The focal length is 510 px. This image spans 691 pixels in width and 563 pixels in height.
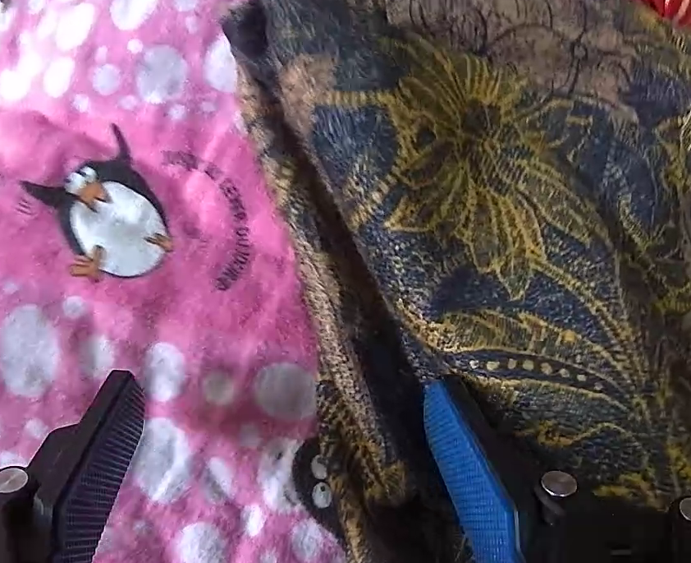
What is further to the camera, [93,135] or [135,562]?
[93,135]

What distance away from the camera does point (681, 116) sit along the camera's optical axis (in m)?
0.17

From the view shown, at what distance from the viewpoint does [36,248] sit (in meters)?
0.13

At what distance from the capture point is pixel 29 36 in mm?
156

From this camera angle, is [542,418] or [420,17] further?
[420,17]

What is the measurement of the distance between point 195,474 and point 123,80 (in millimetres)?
132

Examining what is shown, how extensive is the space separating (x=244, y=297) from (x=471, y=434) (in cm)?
7.7

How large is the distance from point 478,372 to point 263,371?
0.194 ft

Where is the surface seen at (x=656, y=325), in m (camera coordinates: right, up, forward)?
(0.109, -0.016, 0.152)

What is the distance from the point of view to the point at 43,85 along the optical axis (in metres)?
0.15

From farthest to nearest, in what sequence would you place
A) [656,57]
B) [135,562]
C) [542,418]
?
[656,57] > [542,418] > [135,562]

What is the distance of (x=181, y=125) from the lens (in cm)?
15.8

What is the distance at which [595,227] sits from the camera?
0.16m

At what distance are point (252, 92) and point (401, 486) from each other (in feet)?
0.42

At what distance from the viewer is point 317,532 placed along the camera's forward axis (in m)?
0.13

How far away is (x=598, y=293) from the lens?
146 mm

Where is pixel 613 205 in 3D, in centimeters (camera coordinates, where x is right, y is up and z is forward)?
(9.9, 2.6, 16.5)

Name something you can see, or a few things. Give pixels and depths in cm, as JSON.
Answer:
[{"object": "pink penguin blanket", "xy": [3, 151], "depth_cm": 13.9}]
